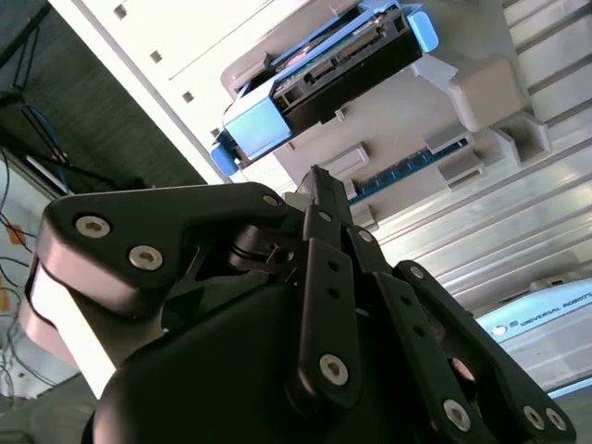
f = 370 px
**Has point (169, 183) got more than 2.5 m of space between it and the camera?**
No.

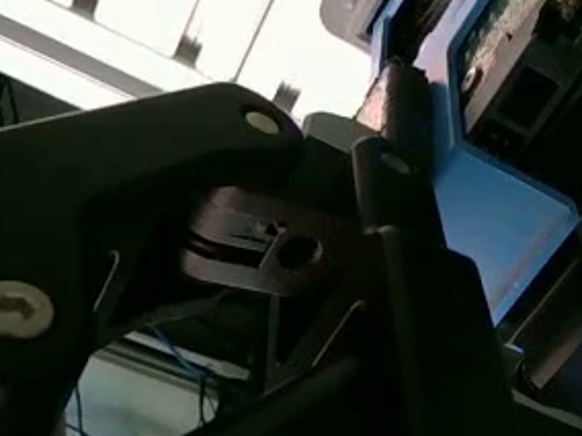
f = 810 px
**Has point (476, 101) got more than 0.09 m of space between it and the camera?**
Yes.

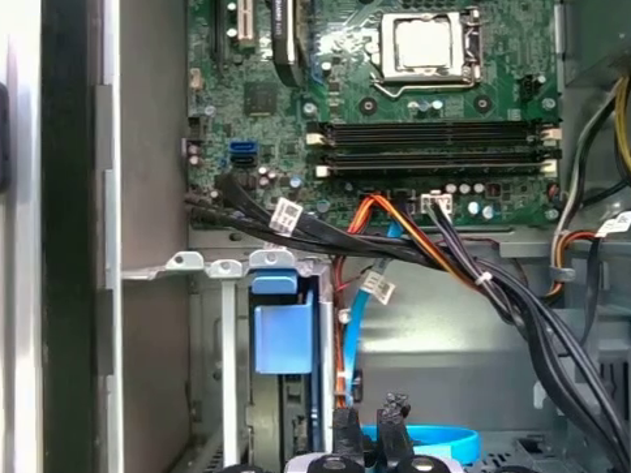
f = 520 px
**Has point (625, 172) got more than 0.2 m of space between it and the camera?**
Yes.

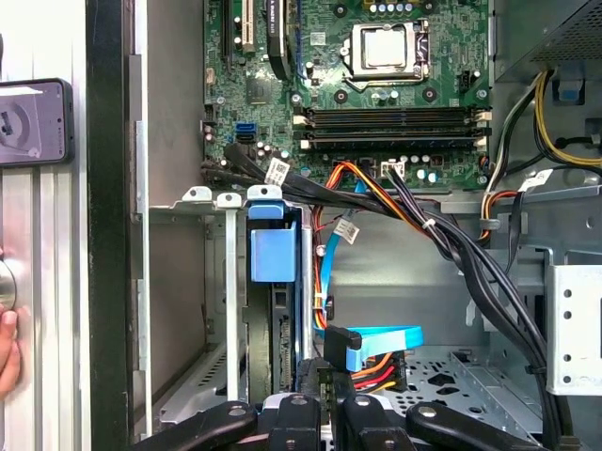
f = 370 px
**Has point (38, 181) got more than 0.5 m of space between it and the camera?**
No.

